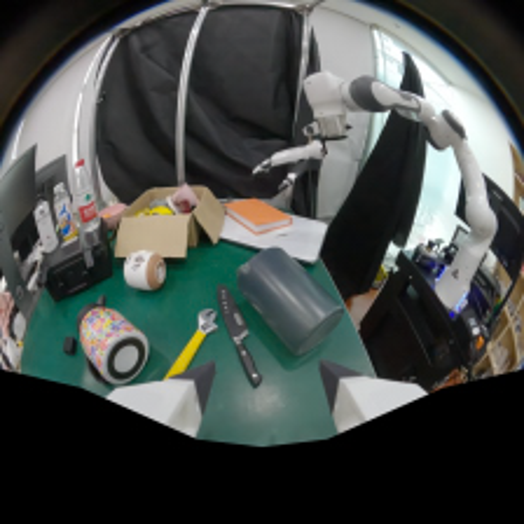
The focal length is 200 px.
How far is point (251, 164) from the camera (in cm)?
78.4
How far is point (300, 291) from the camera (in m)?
0.332
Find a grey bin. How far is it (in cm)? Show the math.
Position in the image: (291, 302)
Edges: (265, 320), (310, 275)
Span in the image = √((310 - 265)² + (320 - 275)²) = 64 px
Actual span ≈ 11.1 cm
Distance = focal length × actual span / span in the image = 200 × 11.1 / 64 = 34.7 cm
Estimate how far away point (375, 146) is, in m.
0.908
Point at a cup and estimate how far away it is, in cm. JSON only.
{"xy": [113, 345], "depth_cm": 23.1}
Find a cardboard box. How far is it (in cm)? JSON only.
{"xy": [167, 223], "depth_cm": 51.8}
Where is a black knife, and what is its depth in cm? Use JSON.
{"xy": [239, 335], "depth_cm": 38.2}
